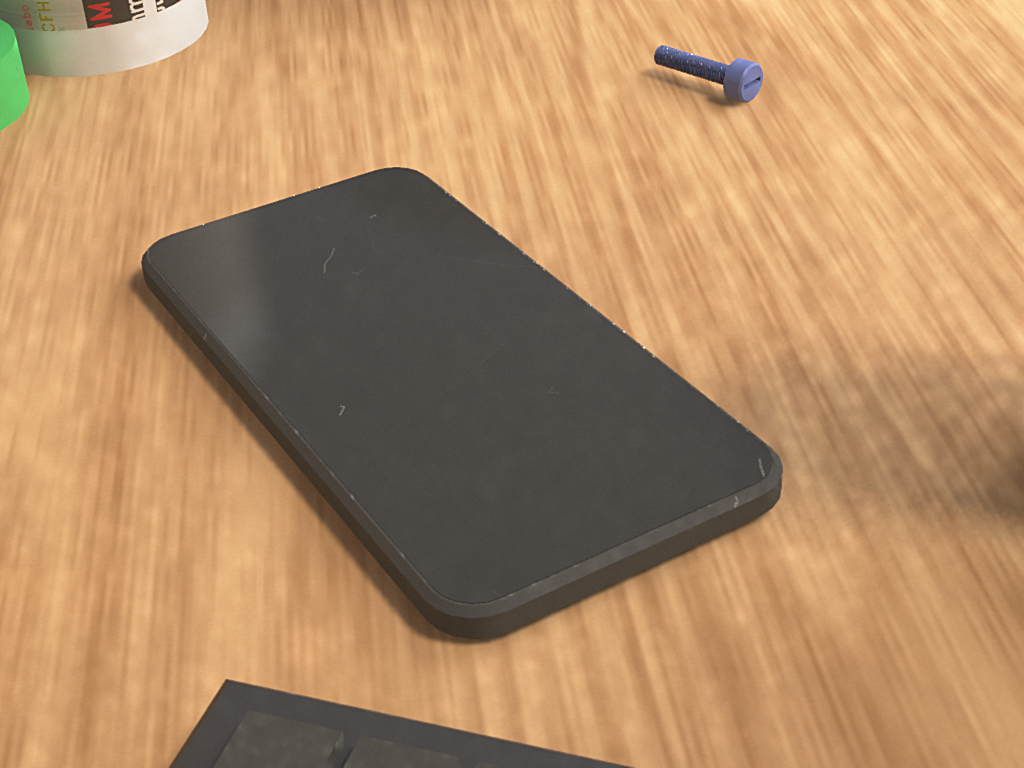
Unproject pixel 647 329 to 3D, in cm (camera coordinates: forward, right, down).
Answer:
(36.7, 3.1, -1.2)

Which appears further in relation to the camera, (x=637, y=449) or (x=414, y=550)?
(x=637, y=449)

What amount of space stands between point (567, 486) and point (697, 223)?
118 millimetres

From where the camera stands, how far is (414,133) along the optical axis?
0.45 meters

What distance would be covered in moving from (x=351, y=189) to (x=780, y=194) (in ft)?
0.36

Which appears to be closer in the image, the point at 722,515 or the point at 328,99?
the point at 722,515

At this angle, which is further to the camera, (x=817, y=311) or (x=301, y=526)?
(x=817, y=311)

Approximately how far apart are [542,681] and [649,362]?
8.7 centimetres

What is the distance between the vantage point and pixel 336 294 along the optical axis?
0.37 meters

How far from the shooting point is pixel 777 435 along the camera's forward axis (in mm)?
332

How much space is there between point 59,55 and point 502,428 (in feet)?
0.79

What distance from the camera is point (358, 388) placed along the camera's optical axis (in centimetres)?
33.9

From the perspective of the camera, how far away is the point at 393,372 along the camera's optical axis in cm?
34.3

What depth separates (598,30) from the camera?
506mm

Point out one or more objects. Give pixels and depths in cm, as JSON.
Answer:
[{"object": "phone", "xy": [457, 399], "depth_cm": 33.4}]

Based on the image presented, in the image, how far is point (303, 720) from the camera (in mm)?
255

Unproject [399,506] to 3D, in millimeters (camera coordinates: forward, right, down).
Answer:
(306, -21, 23)

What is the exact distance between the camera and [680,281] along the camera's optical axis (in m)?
0.38
